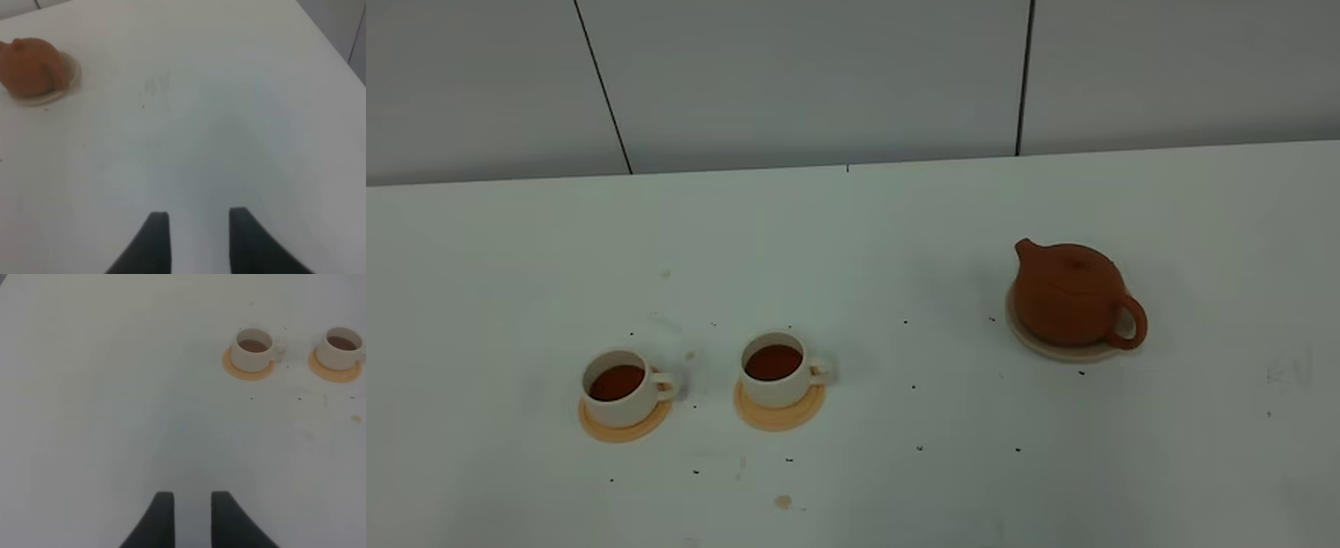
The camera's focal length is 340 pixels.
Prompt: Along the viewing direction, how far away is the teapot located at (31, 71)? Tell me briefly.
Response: That's 472 mm.

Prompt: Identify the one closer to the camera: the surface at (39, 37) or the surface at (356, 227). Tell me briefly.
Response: the surface at (356, 227)

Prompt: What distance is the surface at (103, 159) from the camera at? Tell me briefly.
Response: The camera is 436 mm from the surface at (103, 159).

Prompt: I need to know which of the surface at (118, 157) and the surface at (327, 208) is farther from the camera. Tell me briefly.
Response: The surface at (118, 157) is further.

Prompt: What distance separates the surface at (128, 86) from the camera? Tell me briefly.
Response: Close to 510 mm.

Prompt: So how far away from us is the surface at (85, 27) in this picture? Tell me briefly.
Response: Around 624 mm.

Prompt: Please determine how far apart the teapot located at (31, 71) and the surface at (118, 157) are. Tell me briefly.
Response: 173 mm or so.

